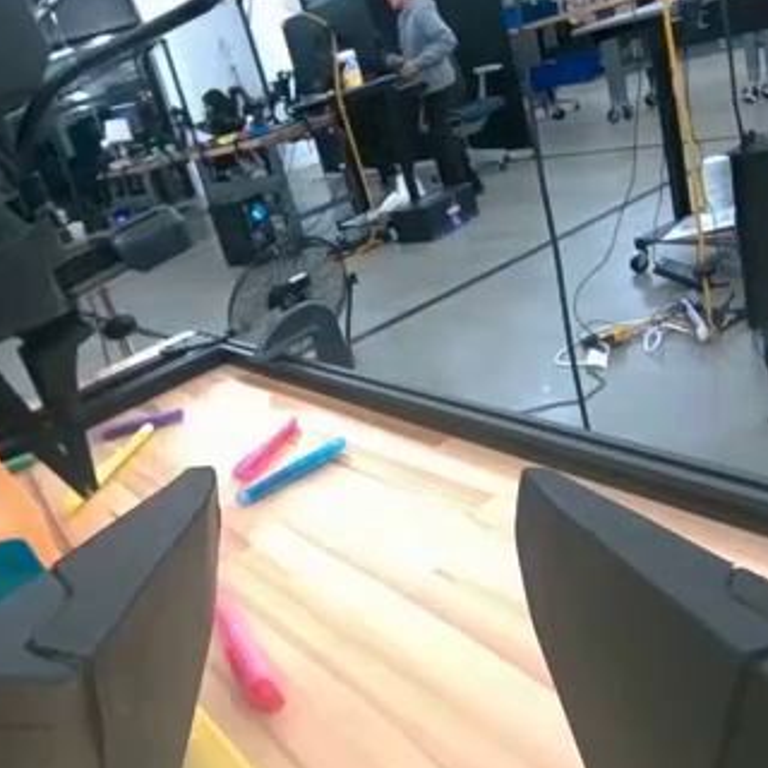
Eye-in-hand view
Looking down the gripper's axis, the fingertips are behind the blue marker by 39.7 cm.
